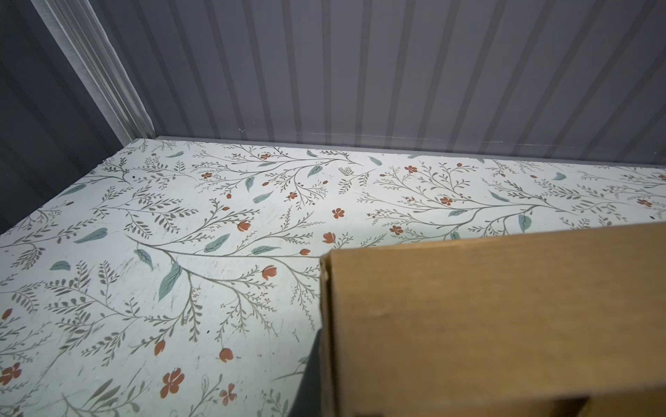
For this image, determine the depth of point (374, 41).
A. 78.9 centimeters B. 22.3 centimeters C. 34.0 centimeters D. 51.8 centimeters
C.
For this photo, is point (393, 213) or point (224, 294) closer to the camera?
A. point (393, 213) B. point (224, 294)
B.
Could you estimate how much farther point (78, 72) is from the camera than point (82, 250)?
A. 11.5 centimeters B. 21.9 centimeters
A.
